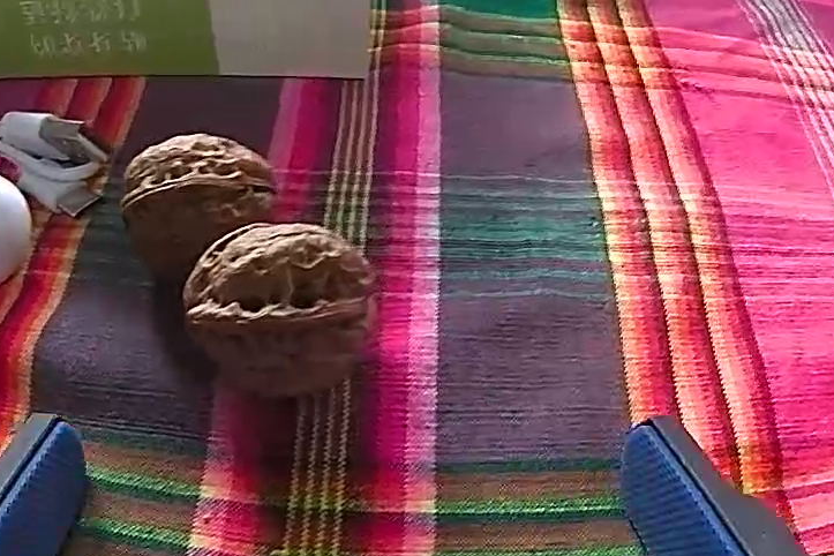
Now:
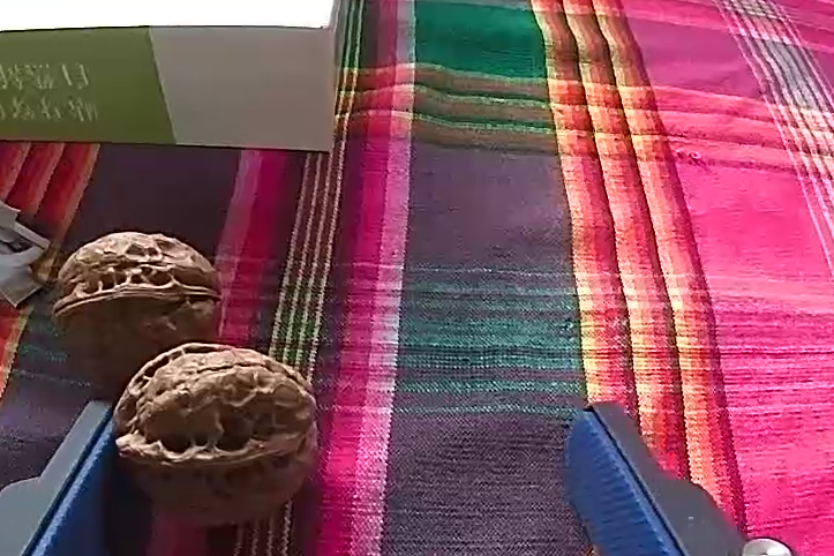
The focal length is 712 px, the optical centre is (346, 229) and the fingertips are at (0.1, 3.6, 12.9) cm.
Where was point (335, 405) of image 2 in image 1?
[384, 292]
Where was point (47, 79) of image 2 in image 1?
[101, 11]
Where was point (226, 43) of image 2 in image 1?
out of view
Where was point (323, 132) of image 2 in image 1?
[359, 61]
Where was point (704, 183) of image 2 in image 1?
[708, 109]
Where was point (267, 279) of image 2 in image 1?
[313, 187]
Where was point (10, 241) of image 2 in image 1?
[67, 158]
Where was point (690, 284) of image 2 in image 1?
[700, 191]
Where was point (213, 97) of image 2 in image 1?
[260, 26]
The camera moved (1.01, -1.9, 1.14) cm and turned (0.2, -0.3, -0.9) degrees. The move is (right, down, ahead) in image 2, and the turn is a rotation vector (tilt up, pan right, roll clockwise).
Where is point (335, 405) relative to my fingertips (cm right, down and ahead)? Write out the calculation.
In image 1: (384, 292)
Lens distortion: small
Without the rotation = (384, 292) rotated by (-0.2, 0.3, 0.9) degrees = (387, 295)
Shift in y = 295 - 405 = -110 px
Pixels from centre = 295 - 229 = 66 px
Depth = (focal length * move down - pixels from centre * move ahead) / shift = (712 * (-1.9) - 66 * 1.14) / (-110) = (-1352.8 - 75.24) / (-110) = -1428.04 / (-110) = 13.0 cm
Right of the camera = (x - centre x) * depth / focal length = (335 - 346) * 13.0 / 712 = -0.2 cm
Down from the camera = (y - centre y) * depth / focal length = (405 - 229) * 13.0 / 712 = 3.2 cm
Offset = (right, down, depth) - fingertips = (-0.2, 3.2, 13.0) - (0.1, 3.6, 12.9) = (-0.3, -0.4, 0.1) cm
Between the fingers? yes
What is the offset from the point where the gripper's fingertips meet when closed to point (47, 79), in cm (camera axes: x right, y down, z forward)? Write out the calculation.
In image 1: (101, 11)
Lens distortion: large, but it mostly cancels out here
Without the rotation = (101, 11) rotated by (-0.2, 0.3, 0.9) degrees = (109, 10)
Shift in y = 10 - 79 = -69 px
Pixels from centre = 10 - 229 = -219 px
Depth = (focal length * move down - pixels from centre * move ahead) / shift = (712 * (-1.9) - (-219) * 1.14) / (-69) = (-1352.8 - (-249.66)) / (-69) = -1103.14 / (-69) = 16.0 cm
Right of the camera: about -7.2 cm
Down from the camera: about -3.6 cm
Offset = (right, down, depth) - fingertips = (-7.2, -3.6, 16.0) - (0.1, 3.6, 12.9) = (-7.3, -7.2, 3.1) cm
Between the fingers? no
